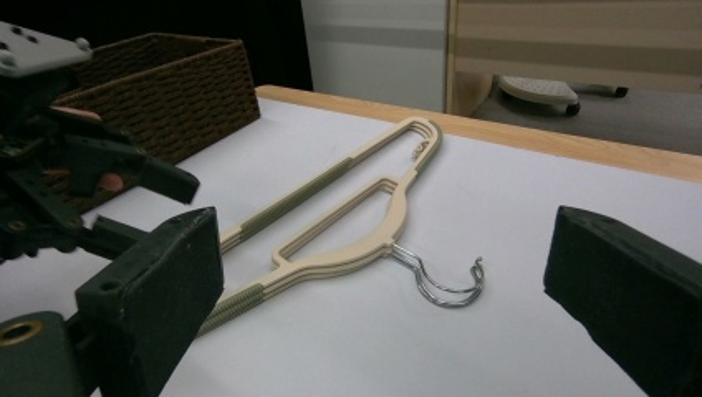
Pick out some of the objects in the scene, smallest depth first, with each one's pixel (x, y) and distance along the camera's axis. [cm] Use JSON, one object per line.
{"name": "beige clothes hanger", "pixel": [381, 242], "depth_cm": 31.5}
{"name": "brown wicker basket", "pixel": [176, 95], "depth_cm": 46.4}

